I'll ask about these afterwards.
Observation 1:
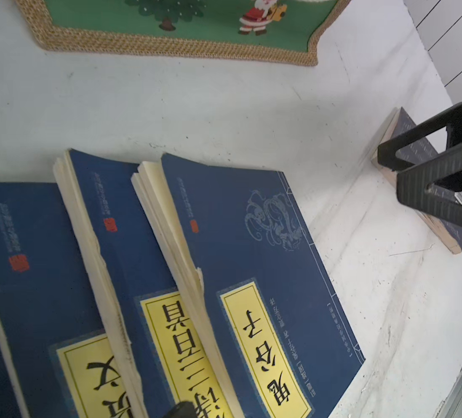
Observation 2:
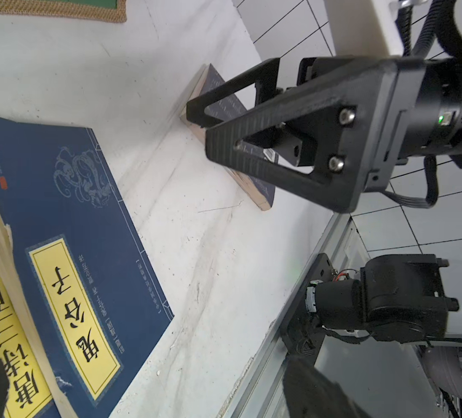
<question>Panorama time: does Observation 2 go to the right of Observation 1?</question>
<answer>yes</answer>
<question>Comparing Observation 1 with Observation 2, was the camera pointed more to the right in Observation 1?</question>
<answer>no</answer>
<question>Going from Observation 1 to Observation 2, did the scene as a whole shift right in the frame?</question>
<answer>no</answer>
